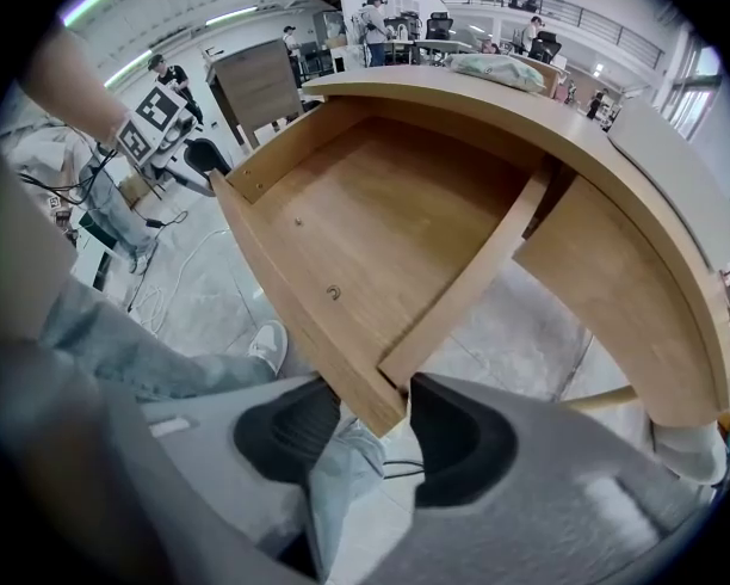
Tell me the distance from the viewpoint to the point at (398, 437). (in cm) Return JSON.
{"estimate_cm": 36.7}
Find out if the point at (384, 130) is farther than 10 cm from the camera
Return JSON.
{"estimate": true}
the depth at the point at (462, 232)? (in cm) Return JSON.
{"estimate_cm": 15.0}
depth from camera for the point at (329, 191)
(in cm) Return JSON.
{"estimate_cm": 20.7}
